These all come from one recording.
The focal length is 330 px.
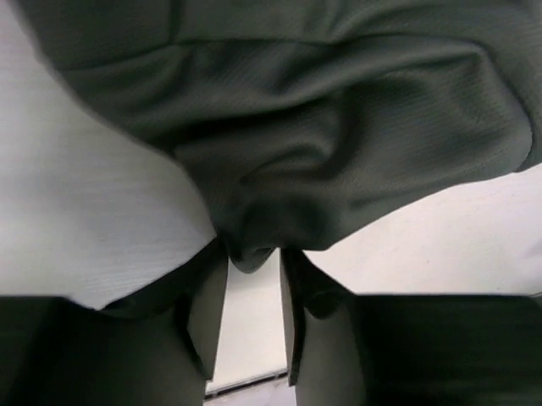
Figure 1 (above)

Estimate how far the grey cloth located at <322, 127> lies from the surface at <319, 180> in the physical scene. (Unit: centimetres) It's about 1.9 cm.
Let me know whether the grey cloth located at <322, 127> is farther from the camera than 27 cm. No.
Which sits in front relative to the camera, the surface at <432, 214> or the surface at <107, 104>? The surface at <107, 104>, I think.
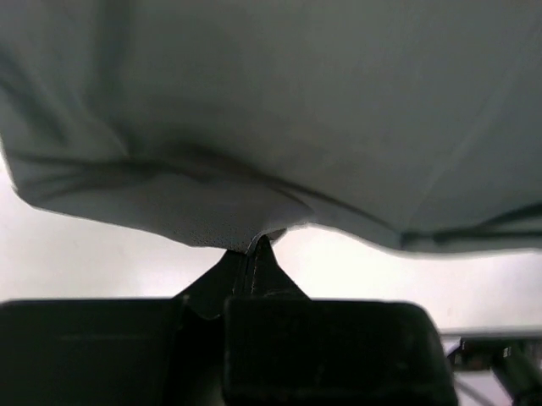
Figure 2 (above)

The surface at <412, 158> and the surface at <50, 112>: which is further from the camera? The surface at <412, 158>.
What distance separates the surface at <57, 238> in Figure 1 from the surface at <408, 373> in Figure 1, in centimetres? 12.4 cm or so.
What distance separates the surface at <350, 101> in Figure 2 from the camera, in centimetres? I'd say 22.8 cm.
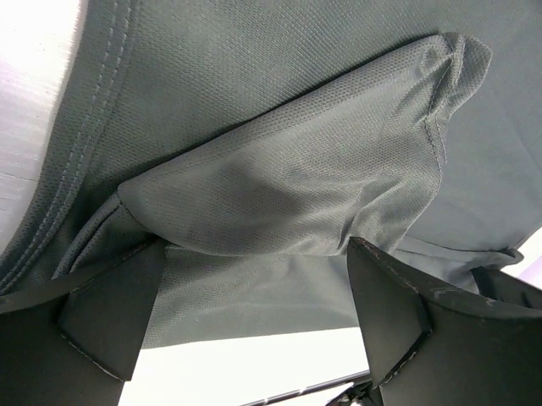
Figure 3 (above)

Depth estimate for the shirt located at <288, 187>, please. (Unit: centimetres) Somewhere near 15.7 cm.
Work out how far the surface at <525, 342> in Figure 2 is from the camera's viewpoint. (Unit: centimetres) 48.0 cm from the camera.
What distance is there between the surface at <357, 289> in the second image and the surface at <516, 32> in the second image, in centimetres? It comes to 25.4 cm.
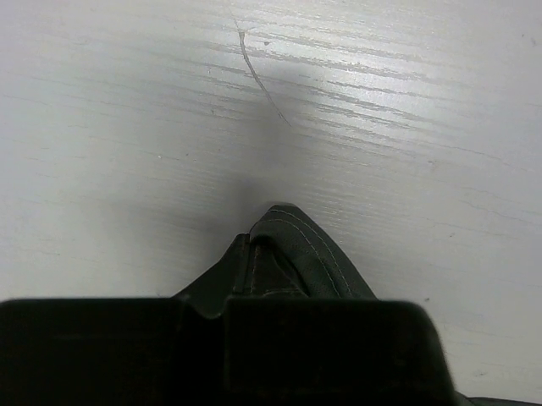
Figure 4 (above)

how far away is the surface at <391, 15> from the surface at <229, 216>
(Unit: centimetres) It's about 10.0 cm.
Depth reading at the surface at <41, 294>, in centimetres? It's 16.5 cm away.
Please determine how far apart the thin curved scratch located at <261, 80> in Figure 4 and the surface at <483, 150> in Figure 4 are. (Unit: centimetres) Roughly 9.3 cm in a straight line.
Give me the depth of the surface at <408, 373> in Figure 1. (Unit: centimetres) The depth is 3.0 cm.
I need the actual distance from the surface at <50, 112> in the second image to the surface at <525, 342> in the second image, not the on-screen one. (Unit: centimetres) Roughly 63.6 cm.
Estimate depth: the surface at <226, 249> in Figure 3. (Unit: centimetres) Close to 16.1 cm.
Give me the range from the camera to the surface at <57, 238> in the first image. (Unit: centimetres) Somewhere near 11.8 cm.
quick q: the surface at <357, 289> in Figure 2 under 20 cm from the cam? No.
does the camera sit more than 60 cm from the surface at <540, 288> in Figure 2 No.
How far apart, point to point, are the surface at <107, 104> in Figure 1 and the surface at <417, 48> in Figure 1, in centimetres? About 9.7 cm, straight-line.
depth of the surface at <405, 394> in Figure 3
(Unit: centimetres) I'd estimate 8.8 cm.
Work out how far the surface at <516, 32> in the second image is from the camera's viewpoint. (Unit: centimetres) It's about 21.2 cm away.
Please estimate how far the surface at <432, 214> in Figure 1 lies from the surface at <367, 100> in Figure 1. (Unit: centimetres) 11.3 cm
